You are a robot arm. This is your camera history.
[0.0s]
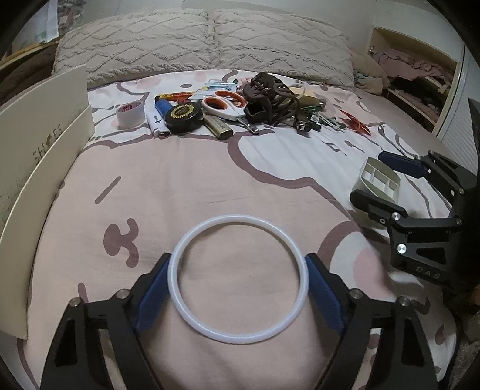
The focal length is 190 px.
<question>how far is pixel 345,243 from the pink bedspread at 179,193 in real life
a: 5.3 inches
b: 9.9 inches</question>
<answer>a</answer>
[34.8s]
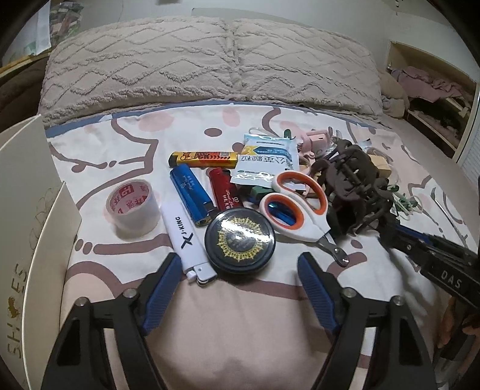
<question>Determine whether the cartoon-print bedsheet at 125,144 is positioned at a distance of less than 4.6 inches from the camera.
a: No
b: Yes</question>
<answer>a</answer>
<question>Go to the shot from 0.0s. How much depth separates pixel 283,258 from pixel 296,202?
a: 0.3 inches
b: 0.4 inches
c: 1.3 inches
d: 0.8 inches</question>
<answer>c</answer>
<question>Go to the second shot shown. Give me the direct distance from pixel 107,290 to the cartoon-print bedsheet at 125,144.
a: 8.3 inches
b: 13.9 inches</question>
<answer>a</answer>
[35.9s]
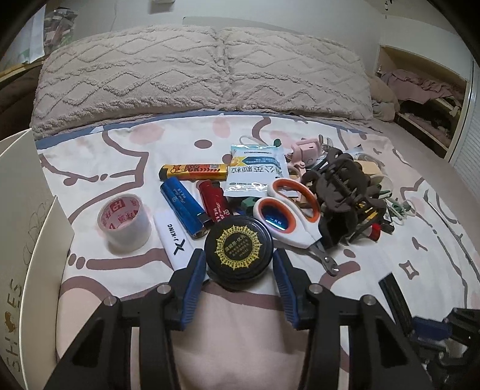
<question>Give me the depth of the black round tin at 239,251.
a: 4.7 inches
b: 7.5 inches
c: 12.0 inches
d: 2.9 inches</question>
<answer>a</answer>
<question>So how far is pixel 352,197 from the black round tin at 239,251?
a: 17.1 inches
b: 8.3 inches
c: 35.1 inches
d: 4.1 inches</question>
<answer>d</answer>
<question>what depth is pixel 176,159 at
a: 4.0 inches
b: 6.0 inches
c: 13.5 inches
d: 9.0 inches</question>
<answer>d</answer>
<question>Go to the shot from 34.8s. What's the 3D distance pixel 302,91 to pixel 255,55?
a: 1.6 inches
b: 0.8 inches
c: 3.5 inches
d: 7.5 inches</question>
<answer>d</answer>
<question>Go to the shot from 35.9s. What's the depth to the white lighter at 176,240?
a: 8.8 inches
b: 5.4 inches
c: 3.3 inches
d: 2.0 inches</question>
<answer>b</answer>
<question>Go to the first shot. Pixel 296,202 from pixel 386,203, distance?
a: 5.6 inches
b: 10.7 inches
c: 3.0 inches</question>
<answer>c</answer>
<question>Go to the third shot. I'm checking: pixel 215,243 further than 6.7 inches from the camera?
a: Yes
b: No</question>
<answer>b</answer>
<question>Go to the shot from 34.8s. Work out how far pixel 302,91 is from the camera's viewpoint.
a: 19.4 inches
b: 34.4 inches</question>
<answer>a</answer>
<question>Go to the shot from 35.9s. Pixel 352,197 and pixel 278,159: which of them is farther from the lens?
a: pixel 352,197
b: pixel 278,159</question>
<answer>b</answer>
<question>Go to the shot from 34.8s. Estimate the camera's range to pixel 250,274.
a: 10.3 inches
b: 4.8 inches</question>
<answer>b</answer>
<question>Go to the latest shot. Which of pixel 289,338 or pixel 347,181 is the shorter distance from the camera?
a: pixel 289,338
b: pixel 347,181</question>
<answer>a</answer>
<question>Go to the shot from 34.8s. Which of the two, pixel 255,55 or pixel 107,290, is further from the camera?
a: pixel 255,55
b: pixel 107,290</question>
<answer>a</answer>
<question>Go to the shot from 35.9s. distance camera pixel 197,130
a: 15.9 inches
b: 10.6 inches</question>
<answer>b</answer>
